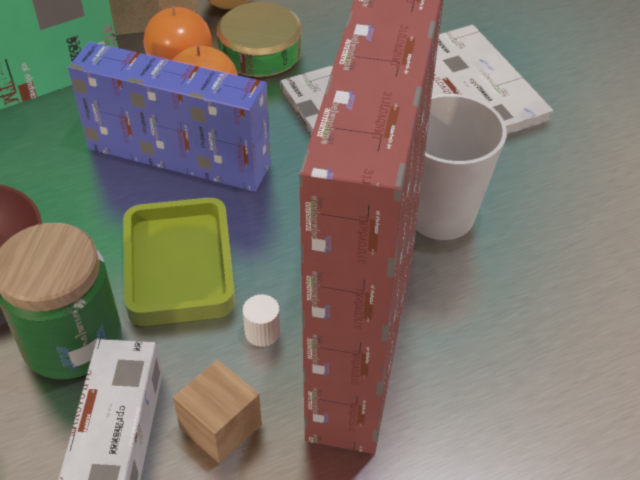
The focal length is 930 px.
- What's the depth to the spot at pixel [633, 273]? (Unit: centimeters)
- ~76.9 cm.
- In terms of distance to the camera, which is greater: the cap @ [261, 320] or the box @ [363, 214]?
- The cap.
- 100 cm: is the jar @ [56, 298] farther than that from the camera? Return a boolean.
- False
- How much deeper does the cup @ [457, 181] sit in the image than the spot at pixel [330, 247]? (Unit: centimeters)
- ~22.5 cm.
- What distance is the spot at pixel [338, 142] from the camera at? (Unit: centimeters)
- ~47.8 cm.
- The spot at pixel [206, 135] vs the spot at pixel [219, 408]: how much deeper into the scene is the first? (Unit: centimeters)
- ~15.9 cm.
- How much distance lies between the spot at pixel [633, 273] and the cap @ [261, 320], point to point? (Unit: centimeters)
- ~31.2 cm.
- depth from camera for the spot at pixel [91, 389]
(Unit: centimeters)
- ~64.7 cm.
